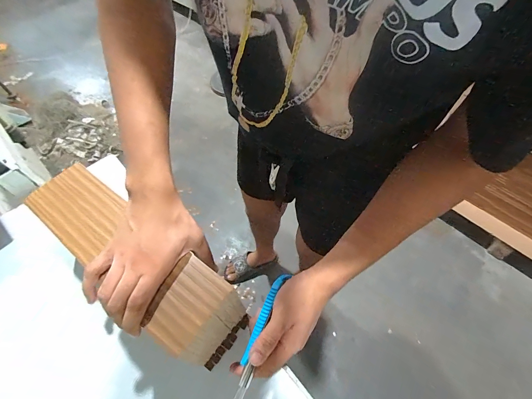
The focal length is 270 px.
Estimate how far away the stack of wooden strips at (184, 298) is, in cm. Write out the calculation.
Opposite edges: (45, 183), (231, 347)
Real size: about 33.4 cm
Apparent size = sqrt((231 - 45)^2 + (347 - 183)^2) = 248 px
Depth = focal length * real size / apparent size = 270 * 33.4 / 248 = 36.4 cm
